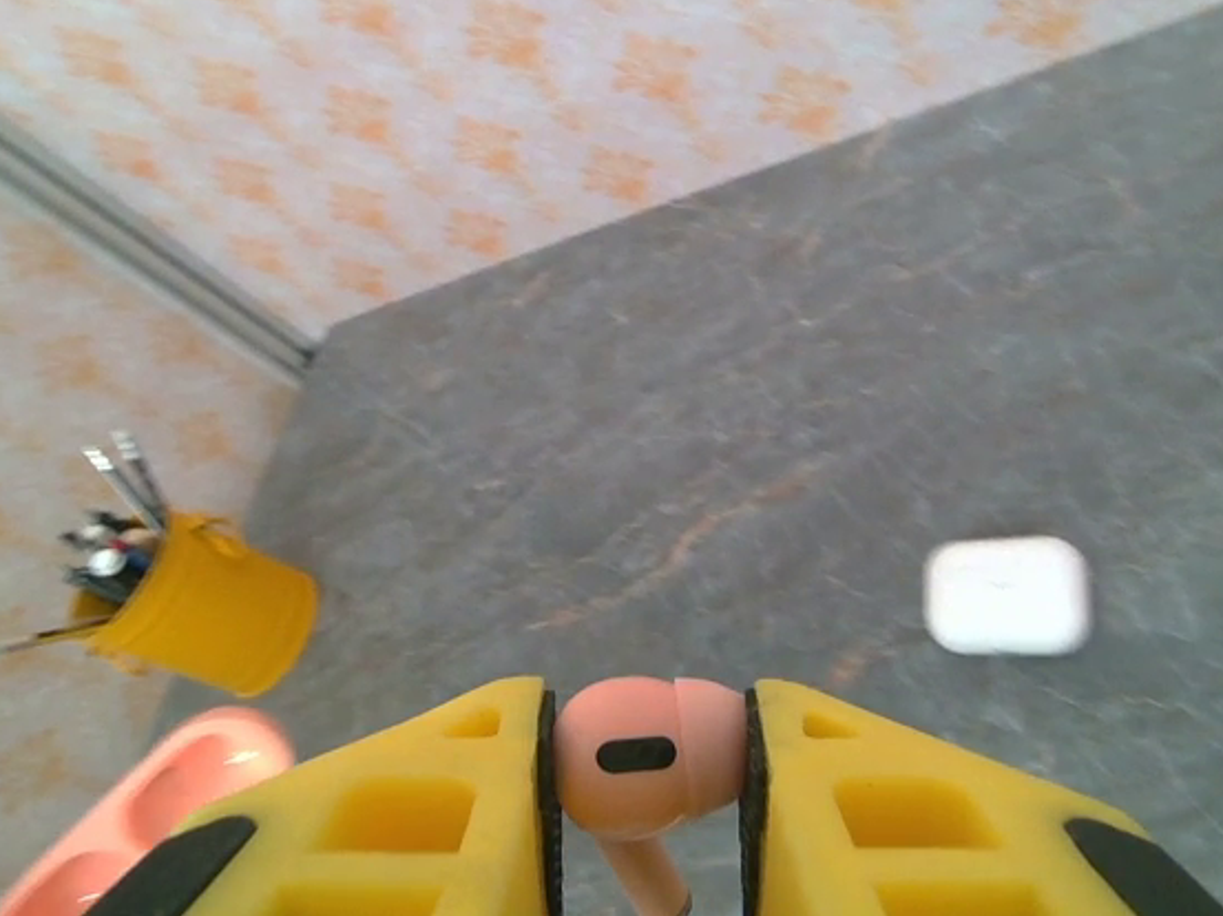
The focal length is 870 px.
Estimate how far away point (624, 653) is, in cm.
43.3
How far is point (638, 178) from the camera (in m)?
0.616
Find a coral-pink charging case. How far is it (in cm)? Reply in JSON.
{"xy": [228, 748], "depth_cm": 14.7}
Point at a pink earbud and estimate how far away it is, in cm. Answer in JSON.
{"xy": [651, 751], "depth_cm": 8.1}
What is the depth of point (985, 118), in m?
0.495
